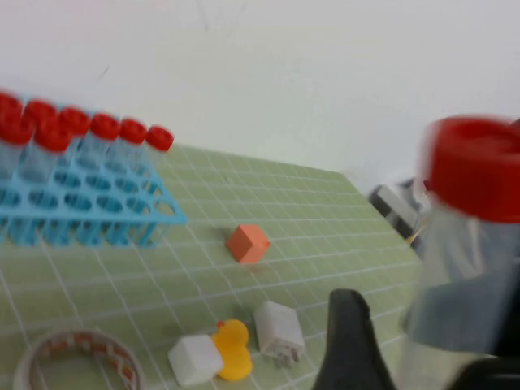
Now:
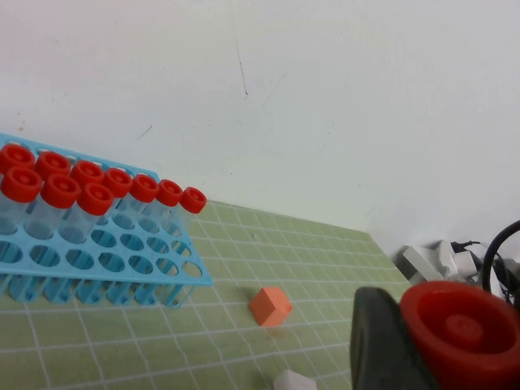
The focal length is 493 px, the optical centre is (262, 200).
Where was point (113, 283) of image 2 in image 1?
[81, 223]
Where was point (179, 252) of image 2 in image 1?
[149, 192]
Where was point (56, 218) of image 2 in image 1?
[13, 158]
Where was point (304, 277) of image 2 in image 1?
[280, 216]
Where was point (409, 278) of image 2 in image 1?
[384, 215]
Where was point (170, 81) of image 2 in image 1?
[124, 14]
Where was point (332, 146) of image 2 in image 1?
[301, 82]
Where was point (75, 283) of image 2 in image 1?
[41, 225]
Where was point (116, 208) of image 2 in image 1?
[78, 150]
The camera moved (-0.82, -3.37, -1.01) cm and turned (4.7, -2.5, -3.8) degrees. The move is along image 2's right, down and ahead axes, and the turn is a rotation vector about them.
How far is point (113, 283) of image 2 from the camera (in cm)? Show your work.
Match in image 1: (81, 223)
Lens distortion: small
With the camera's turn undone = (81, 223) rotated by (-4.7, 2.5, 3.8) degrees = (102, 252)
Disparity in y = 252 − 283 = -31 px
Pixels from centre = 252 − 200 = 52 px
Depth = (focal length × move down − pixels from centre × move ahead) / disparity = (493 × (-3.37) − 52 × (-1.01)) / (-31) = (-1661.41 − (-52.52)) / (-31) = -1608.89 / (-31) = 51.9 cm
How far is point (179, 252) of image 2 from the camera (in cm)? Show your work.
Match in image 1: (149, 192)
Lens distortion: small
With the camera's turn undone = (149, 192) rotated by (-4.7, 2.5, 3.8) degrees = (171, 226)
Disparity in y = 226 − 252 = -26 px
Pixels from centre = 226 − 200 = 26 px
Depth = (focal length × move down − pixels from centre × move ahead) / disparity = (493 × (-3.37) − 26 × (-1.01)) / (-26) = (-1661.41 − (-26.26)) / (-26) = -1635.15 / (-26) = 62.9 cm
